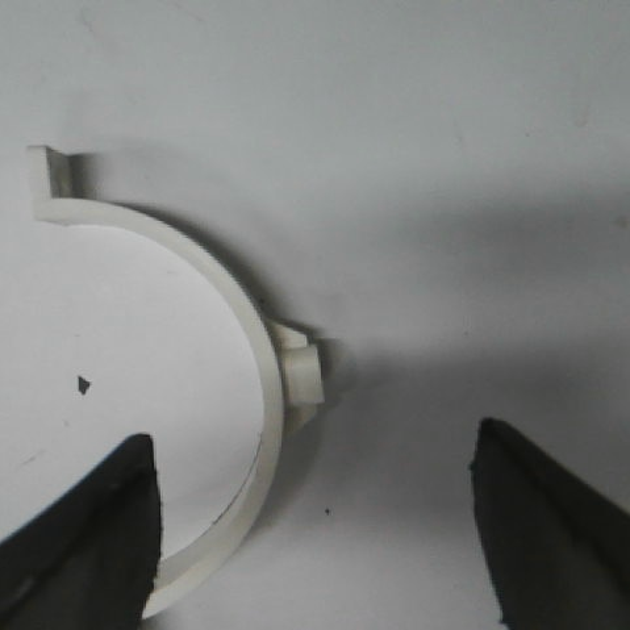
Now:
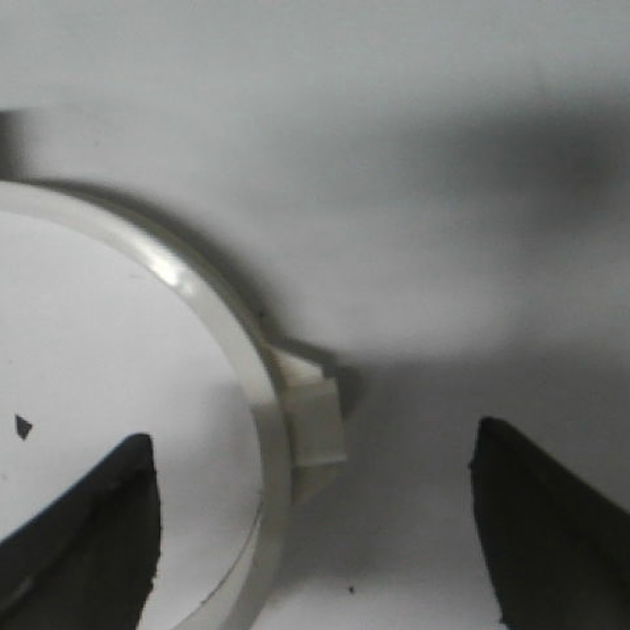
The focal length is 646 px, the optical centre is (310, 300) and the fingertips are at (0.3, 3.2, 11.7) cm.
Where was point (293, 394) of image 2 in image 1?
[286, 355]
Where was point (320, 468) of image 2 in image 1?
[305, 408]
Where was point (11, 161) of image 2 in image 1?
[85, 188]
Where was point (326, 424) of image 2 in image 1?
[310, 377]
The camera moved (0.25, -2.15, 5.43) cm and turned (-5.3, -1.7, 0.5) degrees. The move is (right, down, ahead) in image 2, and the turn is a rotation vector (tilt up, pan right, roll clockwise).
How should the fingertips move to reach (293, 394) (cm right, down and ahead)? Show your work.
Match in image 1: (286, 355)
Lens distortion: small
With the camera's turn undone = (286, 355) rotated by (5.3, 1.7, -0.5) degrees = (305, 295)
Shift in y = 295 - 394 = -99 px
Pixels from centre = 295 - 300 = -5 px
Depth = (focal length × move down - pixels from centre × move ahead) / shift = (646 × (-2.15) - (-5) × 5.43) / (-99) = (-1388.9 - (-27.15)) / (-99) = -1361.75 / (-99) = 13.8 cm
Right of the camera = (x - centre x) × depth / focal length = (293 - 310) × 13.8 / 646 = -0.4 cm
Down from the camera = (y - centre y) × depth / focal length = (394 - 300) × 13.8 / 646 = 2.0 cm
From the fingertips = (right, down, depth) - fingertips = (-0.4, 2.0, 13.8) - (0.3, 3.2, 11.7) = (-0.7, -1.2, 2.1) cm
Would closing now pinch that exact spot? no
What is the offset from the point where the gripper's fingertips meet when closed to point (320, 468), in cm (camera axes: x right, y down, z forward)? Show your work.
Match in image 1: (305, 408)
Lens distortion: small
With the camera's turn undone = (305, 408) rotated by (5.3, 1.7, -0.5) degrees = (325, 347)
Shift in y = 347 - 468 = -121 px
Pixels from centre = 347 - 300 = 47 px
Depth = (focal length × move down - pixels from centre × move ahead) / shift = (646 × (-2.15) - 47 × 5.43) / (-121) = (-1388.9 - 255.21) / (-121) = -1644.11 / (-121) = 13.6 cm
Right of the camera = (x - centre x) × depth / focal length = (320 - 310) × 13.6 / 646 = 0.2 cm
Down from the camera = (y - centre y) × depth / focal length = (468 - 300) × 13.6 / 646 = 3.5 cm
From the fingertips = (right, down, depth) - fingertips = (0.2, 3.5, 13.6) - (0.3, 3.2, 11.7) = (-0.1, 0.3, 1.9) cm
Would closing now pinch that exact spot? no
